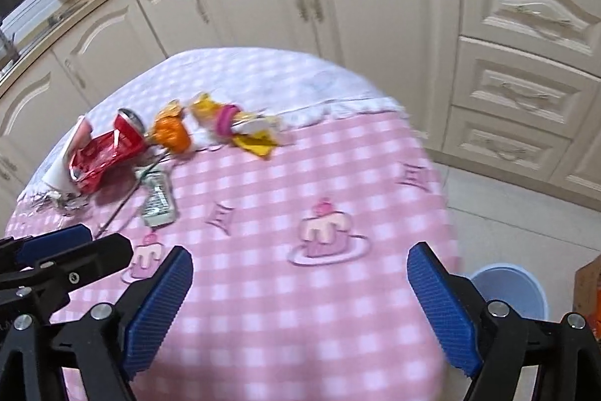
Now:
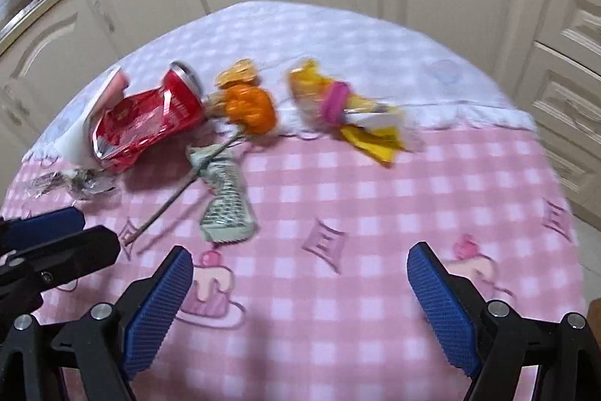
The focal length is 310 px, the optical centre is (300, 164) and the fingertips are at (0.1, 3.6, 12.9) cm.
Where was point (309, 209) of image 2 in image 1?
[211, 196]
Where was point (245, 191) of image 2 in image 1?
[171, 191]
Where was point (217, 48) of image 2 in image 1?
[158, 94]
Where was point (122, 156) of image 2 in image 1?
[90, 177]
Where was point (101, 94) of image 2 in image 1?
[73, 136]
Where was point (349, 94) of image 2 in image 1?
[236, 112]
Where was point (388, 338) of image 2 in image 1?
[263, 277]
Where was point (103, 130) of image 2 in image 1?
[76, 162]
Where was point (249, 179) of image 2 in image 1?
[174, 183]
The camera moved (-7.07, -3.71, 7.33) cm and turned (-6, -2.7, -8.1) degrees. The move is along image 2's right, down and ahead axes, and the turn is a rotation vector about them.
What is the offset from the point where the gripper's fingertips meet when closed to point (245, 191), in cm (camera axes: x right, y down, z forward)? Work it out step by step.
Match in image 1: (171, 191)
Lens distortion: too large to triangulate
Depth by eye ≈ 20.4 cm
Right of the camera = (x − centre x) × depth ÷ focal length = (245 − 300) × 20.4 ÷ 310 = -3.6 cm
Down from the camera = (y − centre y) × depth ÷ focal length = (191 − 164) × 20.4 ÷ 310 = 1.8 cm
Offset = (right, down, depth) − fingertips = (-3.6, 1.8, 20.4) − (0.1, 3.6, 12.9) = (-3.7, -1.8, 7.5) cm
Would closing now pinch that exact spot? no
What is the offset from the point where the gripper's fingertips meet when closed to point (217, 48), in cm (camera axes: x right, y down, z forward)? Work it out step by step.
Match in image 1: (158, 94)
Lens distortion: too large to triangulate
Depth by eye ≈ 30.7 cm
Right of the camera ≈ -8.9 cm
Down from the camera ≈ -12.4 cm
Offset = (right, down, depth) − fingertips = (-8.9, -12.4, 30.7) − (0.1, 3.6, 12.9) = (-9.0, -16.0, 17.8) cm
Would closing now pinch that exact spot? no
